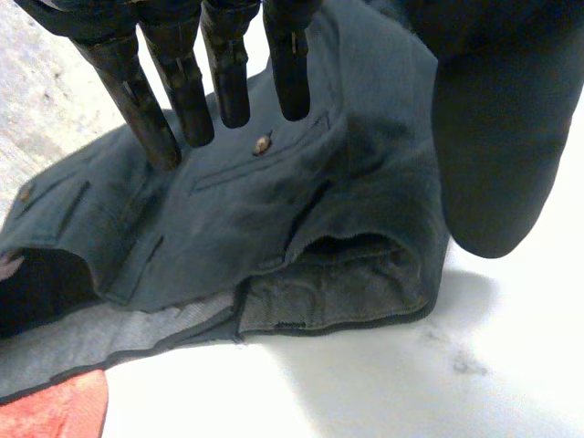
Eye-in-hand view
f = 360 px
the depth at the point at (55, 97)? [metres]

0.595

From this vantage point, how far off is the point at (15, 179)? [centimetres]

56.8

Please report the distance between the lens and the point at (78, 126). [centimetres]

62.2

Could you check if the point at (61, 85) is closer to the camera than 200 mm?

no

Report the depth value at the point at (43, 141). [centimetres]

58.9

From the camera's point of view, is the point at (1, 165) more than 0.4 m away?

yes

